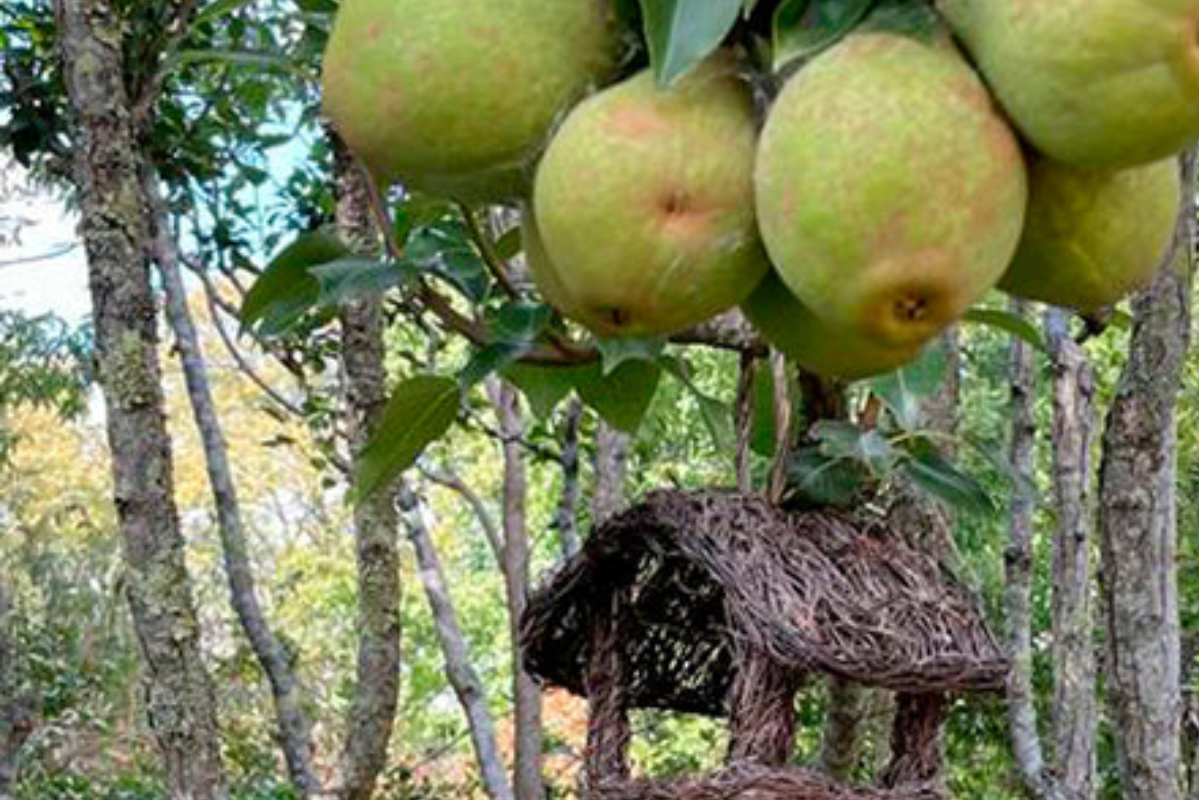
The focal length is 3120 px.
The distance of the birdhouse made of twigs near [751, 670] from the green pear near [1113, 17] is about 56.5 centimetres.
The depth of the cluster of pear near [838, 142] is 85.6 centimetres.
